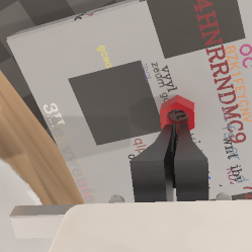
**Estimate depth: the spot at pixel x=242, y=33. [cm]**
15.6 cm.

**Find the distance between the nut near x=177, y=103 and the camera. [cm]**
The camera is 16.9 cm from the nut near x=177, y=103.

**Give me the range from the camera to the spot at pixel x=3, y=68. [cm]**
About 20.6 cm.

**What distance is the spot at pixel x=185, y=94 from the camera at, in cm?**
17.6 cm.

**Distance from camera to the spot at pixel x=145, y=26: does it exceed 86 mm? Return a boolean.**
True

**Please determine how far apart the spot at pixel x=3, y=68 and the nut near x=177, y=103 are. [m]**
Somewhere around 0.096 m.

